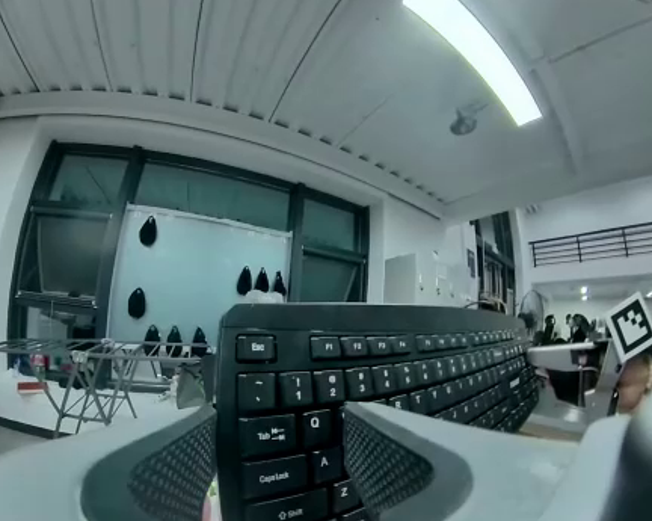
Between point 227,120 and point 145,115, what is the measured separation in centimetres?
69.7

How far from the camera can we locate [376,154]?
2.44 meters

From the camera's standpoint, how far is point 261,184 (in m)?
2.34

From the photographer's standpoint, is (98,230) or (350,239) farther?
(350,239)

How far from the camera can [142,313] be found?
1498mm

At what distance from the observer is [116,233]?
4.737ft

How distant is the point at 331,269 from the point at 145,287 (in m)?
1.89

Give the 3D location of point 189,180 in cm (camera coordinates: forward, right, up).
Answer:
(198.7, -131.2, 83.8)

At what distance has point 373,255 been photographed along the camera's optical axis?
272.9cm

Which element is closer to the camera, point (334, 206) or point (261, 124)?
point (261, 124)

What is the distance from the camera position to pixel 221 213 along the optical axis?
2.11m

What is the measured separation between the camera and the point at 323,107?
183.6 cm

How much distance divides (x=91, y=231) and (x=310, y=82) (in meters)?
2.19

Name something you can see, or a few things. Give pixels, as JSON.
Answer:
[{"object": "keyboard", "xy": [298, 431]}]

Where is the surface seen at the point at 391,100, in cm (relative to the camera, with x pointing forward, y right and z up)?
(172.6, 56.5, 130.9)

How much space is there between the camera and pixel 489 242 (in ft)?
17.51

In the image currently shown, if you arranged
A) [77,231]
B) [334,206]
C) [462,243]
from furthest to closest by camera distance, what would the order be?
[462,243]
[334,206]
[77,231]

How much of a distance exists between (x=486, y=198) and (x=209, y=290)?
11.529 feet
